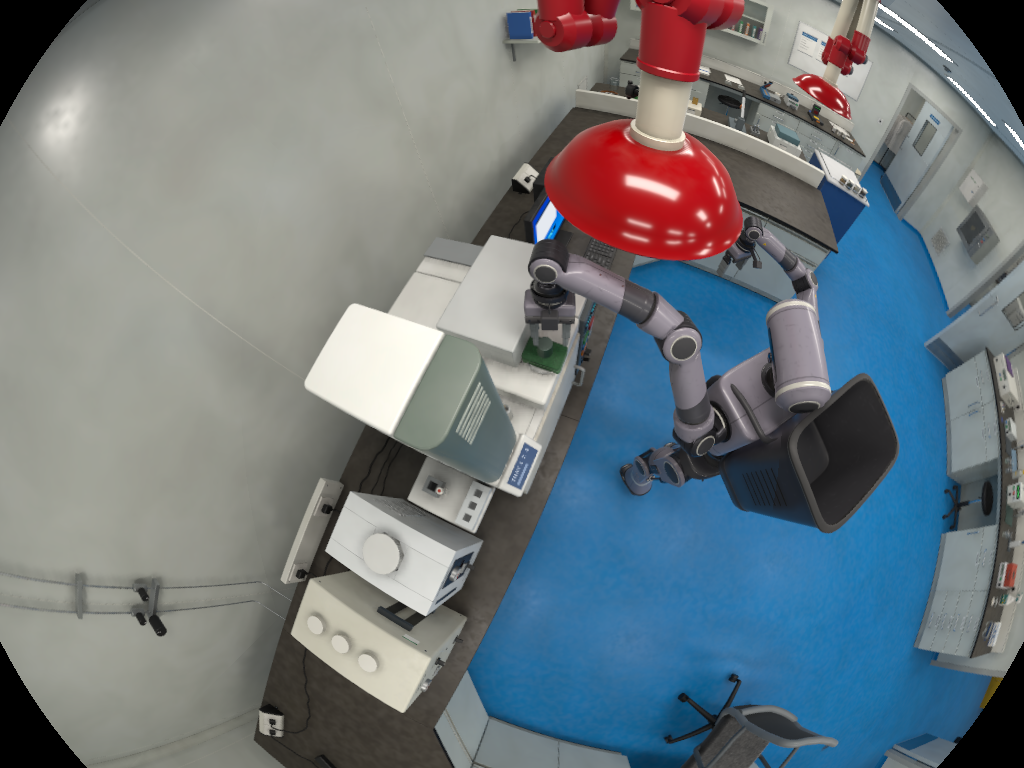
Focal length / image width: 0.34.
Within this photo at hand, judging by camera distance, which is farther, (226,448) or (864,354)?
(864,354)

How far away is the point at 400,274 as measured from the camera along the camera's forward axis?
1.67 metres

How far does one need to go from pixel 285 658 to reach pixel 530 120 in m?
3.79

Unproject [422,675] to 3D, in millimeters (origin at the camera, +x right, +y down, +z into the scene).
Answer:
(-223, 727, 625)

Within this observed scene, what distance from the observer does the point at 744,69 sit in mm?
2356

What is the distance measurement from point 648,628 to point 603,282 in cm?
198.1

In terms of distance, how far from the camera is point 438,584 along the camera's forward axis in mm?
743

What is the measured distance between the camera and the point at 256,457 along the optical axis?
44.09 inches

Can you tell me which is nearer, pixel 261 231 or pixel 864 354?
pixel 261 231

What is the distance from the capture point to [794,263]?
0.81m

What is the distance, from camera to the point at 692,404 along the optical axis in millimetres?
663

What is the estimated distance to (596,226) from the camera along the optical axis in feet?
1.51

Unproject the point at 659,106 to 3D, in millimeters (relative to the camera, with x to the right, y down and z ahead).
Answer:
(201, -379, 333)

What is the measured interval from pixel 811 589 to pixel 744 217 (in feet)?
8.32

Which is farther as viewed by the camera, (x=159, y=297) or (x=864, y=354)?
(x=864, y=354)

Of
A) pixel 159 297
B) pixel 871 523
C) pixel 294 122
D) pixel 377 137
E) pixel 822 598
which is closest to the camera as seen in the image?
pixel 159 297

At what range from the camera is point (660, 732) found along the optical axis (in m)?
1.22

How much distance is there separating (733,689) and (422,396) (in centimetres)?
250.6

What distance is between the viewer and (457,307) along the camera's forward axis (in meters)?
0.79

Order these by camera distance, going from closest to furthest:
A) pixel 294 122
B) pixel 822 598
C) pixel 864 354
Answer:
1. pixel 294 122
2. pixel 822 598
3. pixel 864 354

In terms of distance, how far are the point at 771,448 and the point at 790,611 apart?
202.5 cm

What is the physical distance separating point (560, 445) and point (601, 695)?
1.68 meters

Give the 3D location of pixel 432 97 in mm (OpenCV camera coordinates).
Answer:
(-386, -1390, 1240)
